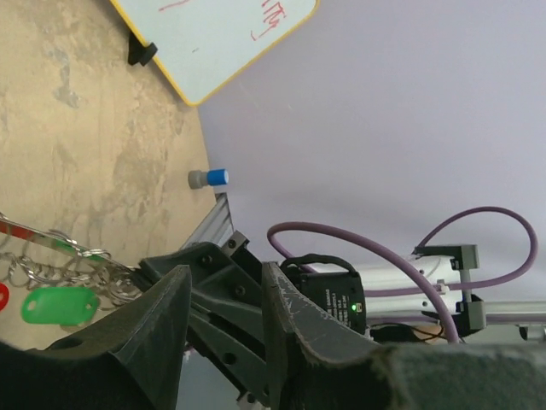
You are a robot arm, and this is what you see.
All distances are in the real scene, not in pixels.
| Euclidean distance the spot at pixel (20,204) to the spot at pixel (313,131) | 20.6 inches |
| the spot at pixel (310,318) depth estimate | 3.5 inches |
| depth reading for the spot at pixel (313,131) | 27.6 inches |
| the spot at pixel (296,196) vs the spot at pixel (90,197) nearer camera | The spot at pixel (90,197) |
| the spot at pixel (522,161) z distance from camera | 25.7 inches |
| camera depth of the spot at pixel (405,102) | 25.8 inches |
